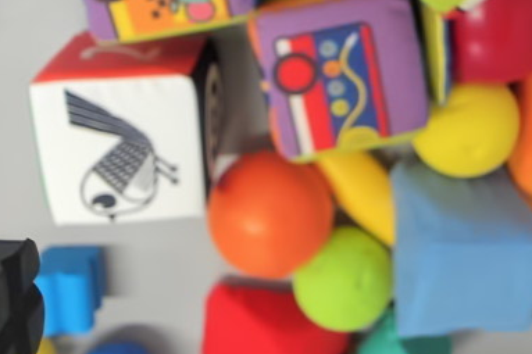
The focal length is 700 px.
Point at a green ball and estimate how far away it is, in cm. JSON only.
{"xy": [343, 278], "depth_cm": 40.7}
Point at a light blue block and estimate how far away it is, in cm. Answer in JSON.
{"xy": [468, 249], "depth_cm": 36.5}
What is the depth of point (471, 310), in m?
0.385
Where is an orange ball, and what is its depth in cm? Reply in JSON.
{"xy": [271, 214], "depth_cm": 37.6}
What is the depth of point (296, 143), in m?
0.350
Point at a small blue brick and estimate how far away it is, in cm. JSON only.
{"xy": [72, 289], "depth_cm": 41.7}
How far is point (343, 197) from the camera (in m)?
0.414
